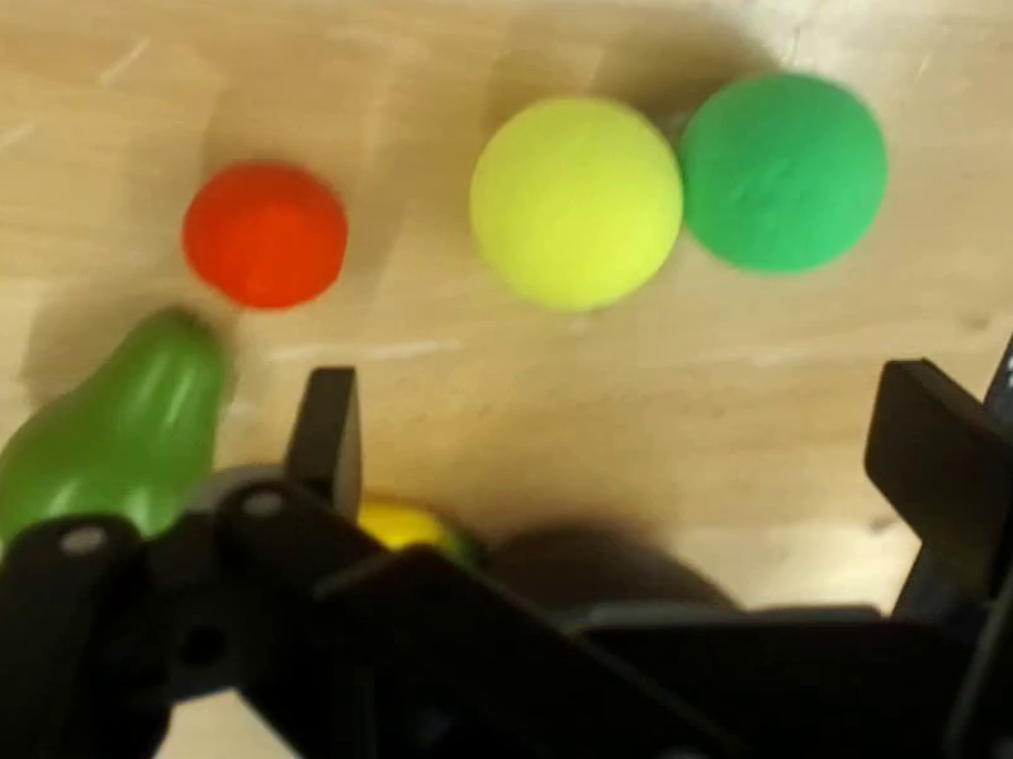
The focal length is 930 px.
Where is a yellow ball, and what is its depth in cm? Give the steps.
Location: (577, 203)
Edge pixels: (468, 204), (682, 204)
Apparent span = 682 - 468 = 214 px
True span ~ 6.1 cm
Depth = focal length * true span / apparent span = 930 * 6.1 / 214 = 26.5 cm
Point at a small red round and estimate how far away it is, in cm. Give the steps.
Location: (265, 235)
Edge pixels: (181, 235), (348, 235)
Apparent span = 348 - 181 = 167 px
True span ~ 4.7 cm
Depth = focal length * true span / apparent span = 930 * 4.7 / 167 = 26.2 cm
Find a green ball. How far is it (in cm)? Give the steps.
Location: (785, 172)
Edge pixels: (682, 172), (888, 172)
Apparent span = 888 - 682 = 206 px
True span ~ 5.7 cm
Depth = focal length * true span / apparent span = 930 * 5.7 / 206 = 25.7 cm
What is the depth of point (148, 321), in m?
0.289
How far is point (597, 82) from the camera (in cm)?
28.5
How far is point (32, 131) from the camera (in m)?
0.264
